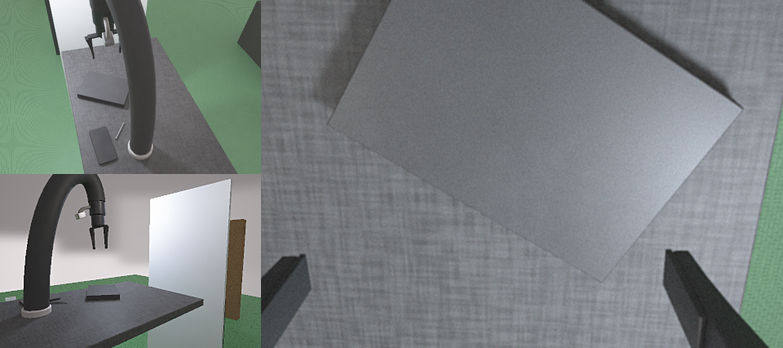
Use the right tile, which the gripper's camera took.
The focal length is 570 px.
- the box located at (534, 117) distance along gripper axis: 19.2 cm
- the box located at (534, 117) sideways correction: 1.7 cm to the right
